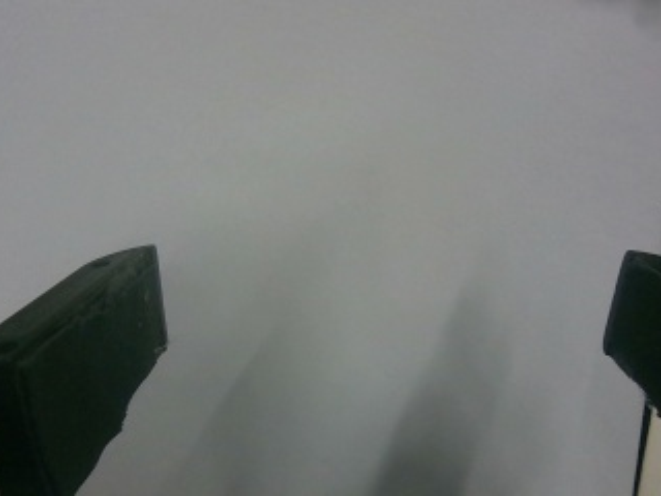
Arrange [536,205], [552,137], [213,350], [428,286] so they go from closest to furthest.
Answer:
[213,350], [428,286], [536,205], [552,137]

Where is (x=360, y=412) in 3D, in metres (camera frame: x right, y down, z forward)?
(0.008, 0.045, 0.122)

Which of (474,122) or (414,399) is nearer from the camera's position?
(414,399)

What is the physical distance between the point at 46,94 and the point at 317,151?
0.102 m

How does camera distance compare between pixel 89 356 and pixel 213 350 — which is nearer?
pixel 89 356

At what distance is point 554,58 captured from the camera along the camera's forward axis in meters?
0.230

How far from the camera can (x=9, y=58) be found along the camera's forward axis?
0.175m

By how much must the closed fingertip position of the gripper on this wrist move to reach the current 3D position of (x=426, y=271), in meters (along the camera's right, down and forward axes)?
(0.019, 0.000, 0.036)

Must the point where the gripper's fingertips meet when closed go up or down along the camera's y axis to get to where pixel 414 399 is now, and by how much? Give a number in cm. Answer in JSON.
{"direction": "down", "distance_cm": 3.5}

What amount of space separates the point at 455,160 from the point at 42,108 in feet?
0.512

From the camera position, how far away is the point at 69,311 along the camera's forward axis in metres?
0.063

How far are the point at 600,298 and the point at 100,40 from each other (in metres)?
0.219

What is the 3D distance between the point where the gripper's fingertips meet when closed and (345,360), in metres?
0.030

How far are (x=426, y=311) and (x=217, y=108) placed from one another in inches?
4.36

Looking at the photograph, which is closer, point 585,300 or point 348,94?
point 585,300

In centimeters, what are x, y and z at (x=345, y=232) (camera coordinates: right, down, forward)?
(0.5, -0.5, 15.3)

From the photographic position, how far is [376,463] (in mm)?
115

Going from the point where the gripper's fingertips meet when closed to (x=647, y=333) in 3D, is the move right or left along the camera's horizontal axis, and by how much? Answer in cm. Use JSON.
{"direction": "right", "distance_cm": 4.2}

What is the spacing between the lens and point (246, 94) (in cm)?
18.3

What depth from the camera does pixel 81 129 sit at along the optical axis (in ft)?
0.529

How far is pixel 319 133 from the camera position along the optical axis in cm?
17.6

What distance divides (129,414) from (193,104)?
116 millimetres

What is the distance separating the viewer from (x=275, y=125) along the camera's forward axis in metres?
0.175

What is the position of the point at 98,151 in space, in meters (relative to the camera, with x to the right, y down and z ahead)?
(-0.080, -0.033, 0.157)

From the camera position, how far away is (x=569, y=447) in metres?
0.124

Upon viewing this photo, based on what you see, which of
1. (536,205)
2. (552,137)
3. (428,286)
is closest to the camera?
(428,286)
